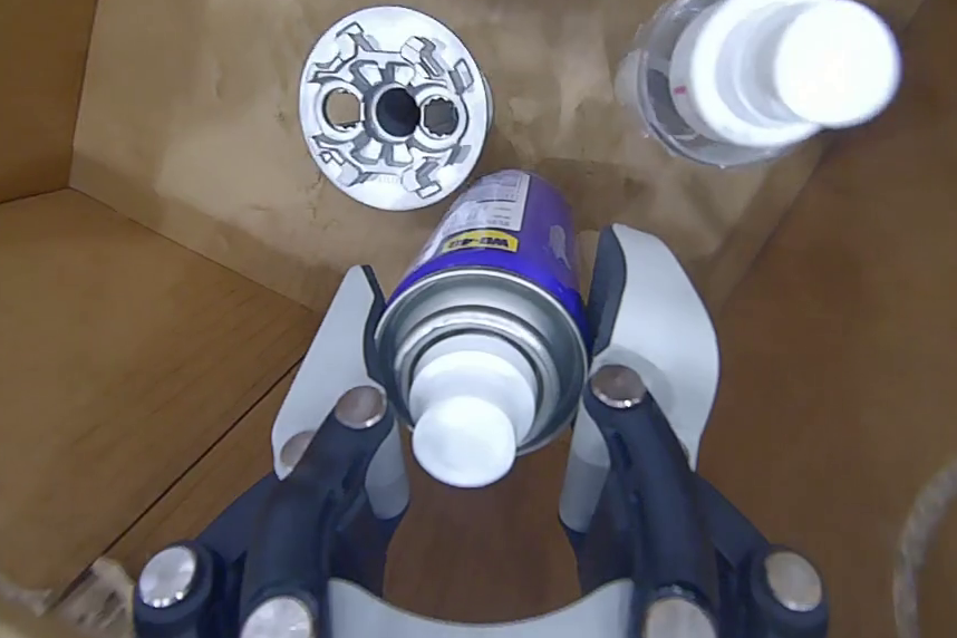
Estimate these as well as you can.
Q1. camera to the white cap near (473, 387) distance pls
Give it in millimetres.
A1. 87

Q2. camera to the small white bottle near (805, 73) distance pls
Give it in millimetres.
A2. 65

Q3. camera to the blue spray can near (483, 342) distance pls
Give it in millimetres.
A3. 92

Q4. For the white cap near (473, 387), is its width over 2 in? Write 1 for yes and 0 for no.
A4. 0

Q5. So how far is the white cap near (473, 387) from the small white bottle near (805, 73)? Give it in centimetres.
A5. 6.5

